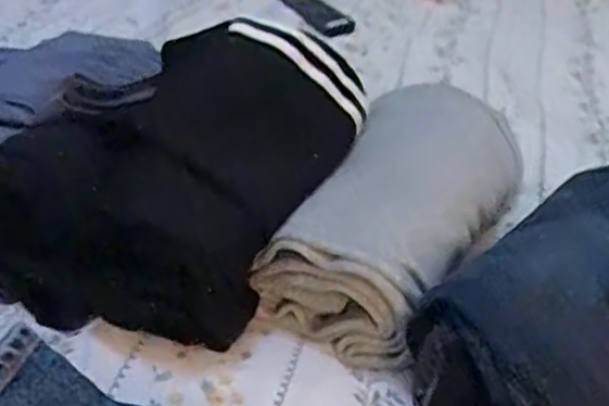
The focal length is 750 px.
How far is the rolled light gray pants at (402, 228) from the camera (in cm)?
55.9
